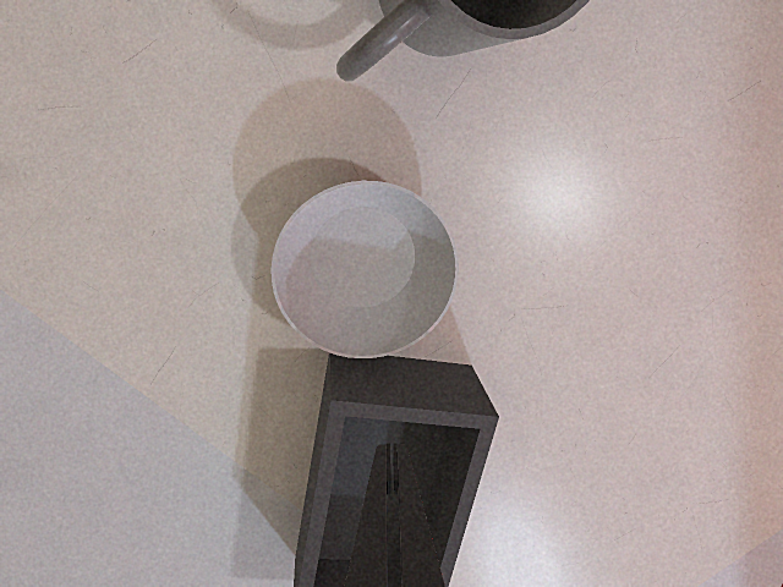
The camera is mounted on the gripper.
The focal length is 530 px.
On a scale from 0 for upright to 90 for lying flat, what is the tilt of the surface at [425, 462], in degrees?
90

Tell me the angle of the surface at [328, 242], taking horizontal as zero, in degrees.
0

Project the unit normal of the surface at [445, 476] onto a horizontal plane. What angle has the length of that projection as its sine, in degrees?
90

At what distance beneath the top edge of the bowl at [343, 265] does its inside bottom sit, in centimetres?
2.8

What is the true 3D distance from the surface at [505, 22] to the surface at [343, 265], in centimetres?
14.8

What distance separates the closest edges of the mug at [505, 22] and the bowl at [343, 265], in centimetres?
4.8

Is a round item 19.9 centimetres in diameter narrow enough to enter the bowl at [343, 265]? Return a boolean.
False

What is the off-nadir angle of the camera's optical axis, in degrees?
22

